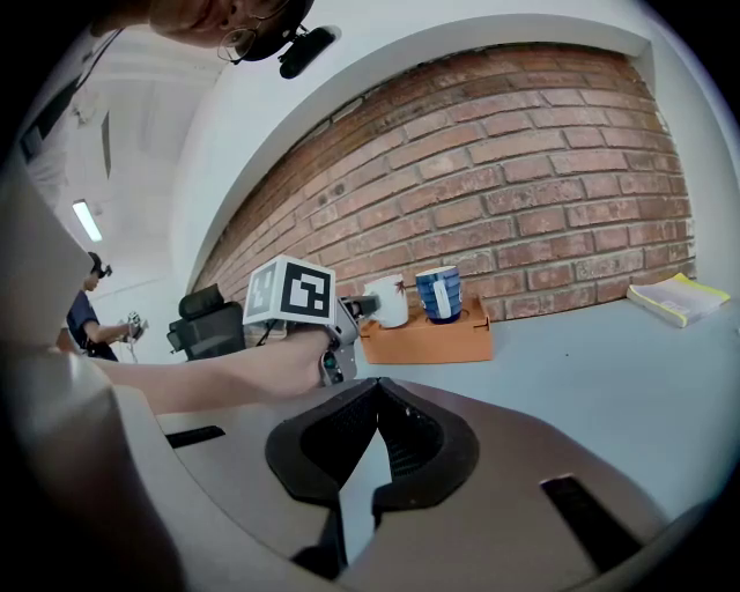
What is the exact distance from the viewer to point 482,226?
1.066 ft

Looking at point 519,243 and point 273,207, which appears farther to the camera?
point 273,207

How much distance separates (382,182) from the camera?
1.294ft

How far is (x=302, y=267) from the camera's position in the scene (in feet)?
0.545

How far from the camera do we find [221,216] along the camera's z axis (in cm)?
65.6

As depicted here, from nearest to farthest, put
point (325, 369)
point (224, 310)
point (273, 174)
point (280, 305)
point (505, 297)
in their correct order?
point (280, 305), point (325, 369), point (505, 297), point (273, 174), point (224, 310)

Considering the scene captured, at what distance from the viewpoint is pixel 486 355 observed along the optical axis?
0.248m

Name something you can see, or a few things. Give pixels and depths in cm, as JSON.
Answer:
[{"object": "tray", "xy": [429, 339], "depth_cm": 28.4}]

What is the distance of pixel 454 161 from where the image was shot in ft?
1.014

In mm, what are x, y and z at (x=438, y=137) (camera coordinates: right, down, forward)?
(141, -360, 304)

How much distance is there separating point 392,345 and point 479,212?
0.330 meters

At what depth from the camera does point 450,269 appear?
0.262m

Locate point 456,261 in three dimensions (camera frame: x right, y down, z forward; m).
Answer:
(0.180, -0.075, 0.372)

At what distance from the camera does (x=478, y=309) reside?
0.965 feet

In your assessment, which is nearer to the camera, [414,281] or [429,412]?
[429,412]

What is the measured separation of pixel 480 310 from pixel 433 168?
1.062ft

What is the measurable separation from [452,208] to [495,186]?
0.105 m

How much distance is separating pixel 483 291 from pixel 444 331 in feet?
0.568
